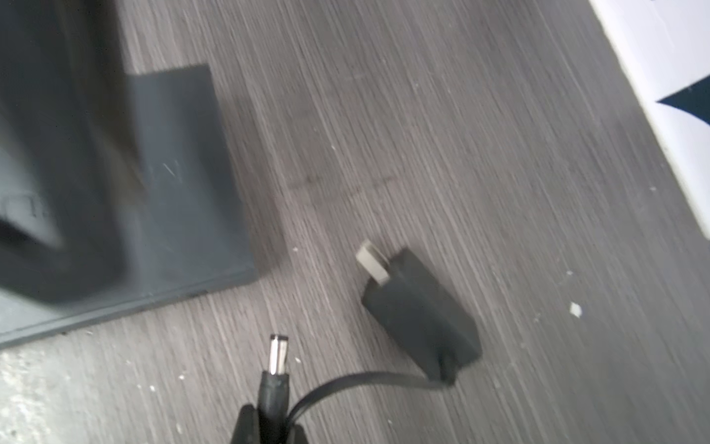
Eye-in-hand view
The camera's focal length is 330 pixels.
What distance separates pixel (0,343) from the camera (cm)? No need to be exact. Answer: around 11 centimetres
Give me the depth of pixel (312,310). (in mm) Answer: around 171 millimetres
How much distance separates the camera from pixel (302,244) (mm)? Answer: around 178 millimetres
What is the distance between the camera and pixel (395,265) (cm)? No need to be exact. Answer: around 17 centimetres
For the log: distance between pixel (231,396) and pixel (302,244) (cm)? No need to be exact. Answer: around 8 centimetres
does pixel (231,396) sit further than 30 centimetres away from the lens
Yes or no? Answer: no
